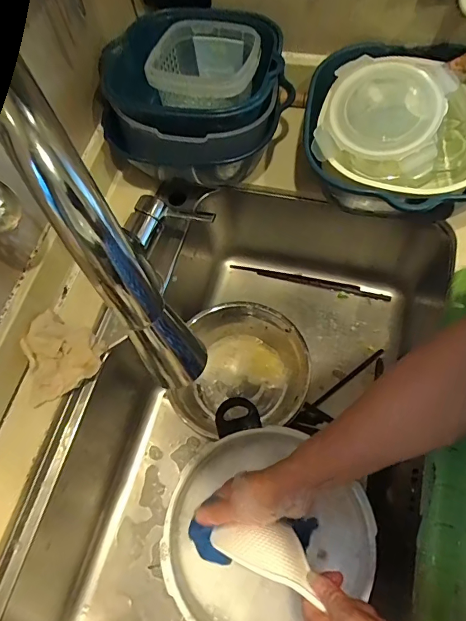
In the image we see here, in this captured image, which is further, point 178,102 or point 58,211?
point 178,102

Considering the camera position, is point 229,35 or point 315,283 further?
point 315,283

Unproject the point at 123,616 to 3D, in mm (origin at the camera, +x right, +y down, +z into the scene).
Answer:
(-151, 422, 572)

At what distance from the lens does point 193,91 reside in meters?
0.49

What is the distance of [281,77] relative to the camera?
537 millimetres

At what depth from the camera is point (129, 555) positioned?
608mm

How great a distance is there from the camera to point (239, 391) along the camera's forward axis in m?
0.67

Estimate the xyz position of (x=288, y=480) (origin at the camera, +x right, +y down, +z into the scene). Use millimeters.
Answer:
(54, 164, 400)

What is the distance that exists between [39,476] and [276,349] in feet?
1.25

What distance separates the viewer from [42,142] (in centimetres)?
18.6

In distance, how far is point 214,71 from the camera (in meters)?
0.58

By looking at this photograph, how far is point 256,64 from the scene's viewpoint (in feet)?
1.69

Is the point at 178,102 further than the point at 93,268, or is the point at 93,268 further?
the point at 178,102

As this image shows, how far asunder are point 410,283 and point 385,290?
7.2 cm

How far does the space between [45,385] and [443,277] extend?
649 mm

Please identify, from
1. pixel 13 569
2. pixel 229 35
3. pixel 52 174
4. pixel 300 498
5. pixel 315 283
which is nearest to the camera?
pixel 52 174

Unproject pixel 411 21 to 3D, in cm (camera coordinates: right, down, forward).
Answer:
(21.8, -35.3, 50.6)

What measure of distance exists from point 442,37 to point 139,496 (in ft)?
2.48

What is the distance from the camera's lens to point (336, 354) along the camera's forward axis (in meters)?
0.69

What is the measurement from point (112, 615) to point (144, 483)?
171 millimetres

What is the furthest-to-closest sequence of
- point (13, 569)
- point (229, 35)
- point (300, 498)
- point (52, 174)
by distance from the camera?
point (229, 35)
point (13, 569)
point (300, 498)
point (52, 174)

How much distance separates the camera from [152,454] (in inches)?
25.94

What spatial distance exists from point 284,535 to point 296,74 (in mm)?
614
